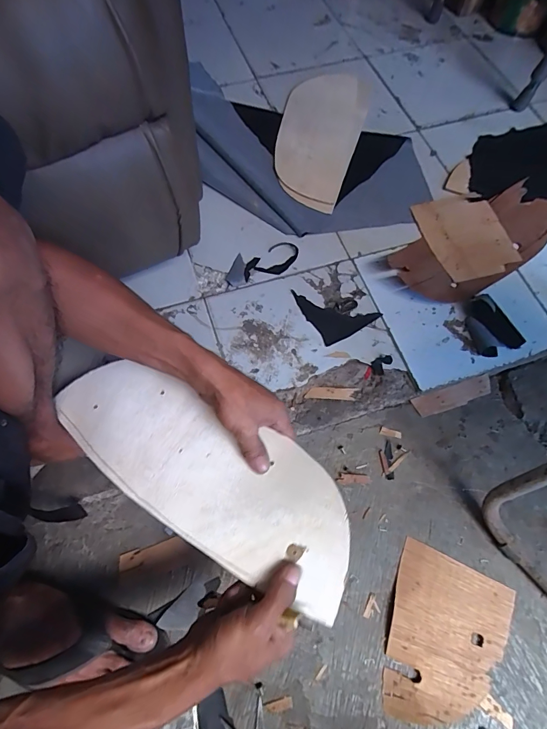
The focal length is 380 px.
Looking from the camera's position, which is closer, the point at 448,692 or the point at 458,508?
the point at 448,692

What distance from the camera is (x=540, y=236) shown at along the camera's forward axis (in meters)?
0.762

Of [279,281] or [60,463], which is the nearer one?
[60,463]

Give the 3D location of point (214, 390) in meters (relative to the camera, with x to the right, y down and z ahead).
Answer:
(-0.062, 0.029, 0.394)

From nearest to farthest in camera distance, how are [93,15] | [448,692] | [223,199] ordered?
[93,15]
[448,692]
[223,199]

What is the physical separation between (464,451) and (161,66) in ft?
2.190

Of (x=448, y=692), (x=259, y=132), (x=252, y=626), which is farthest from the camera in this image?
(x=259, y=132)

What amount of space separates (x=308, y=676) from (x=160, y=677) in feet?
0.837

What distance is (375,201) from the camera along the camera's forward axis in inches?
32.83

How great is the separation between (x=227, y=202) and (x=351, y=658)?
0.811 metres

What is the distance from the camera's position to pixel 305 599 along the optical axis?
350mm

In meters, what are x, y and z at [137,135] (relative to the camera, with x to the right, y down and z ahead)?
(-0.163, -0.271, 0.469)

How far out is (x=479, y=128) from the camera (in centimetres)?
92.6

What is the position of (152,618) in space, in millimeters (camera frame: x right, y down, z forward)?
(-162, 342, 488)

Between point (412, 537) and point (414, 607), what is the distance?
9.0 cm

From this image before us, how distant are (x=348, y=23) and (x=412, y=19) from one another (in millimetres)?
178

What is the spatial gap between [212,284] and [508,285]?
22.24 inches

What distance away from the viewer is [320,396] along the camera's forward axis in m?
0.638

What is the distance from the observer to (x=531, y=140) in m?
0.924

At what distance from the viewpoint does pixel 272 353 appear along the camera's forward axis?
0.664 m

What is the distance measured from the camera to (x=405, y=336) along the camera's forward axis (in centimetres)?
68.7

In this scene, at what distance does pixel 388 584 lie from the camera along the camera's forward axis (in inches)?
20.33

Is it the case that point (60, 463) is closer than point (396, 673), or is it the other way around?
point (396, 673)
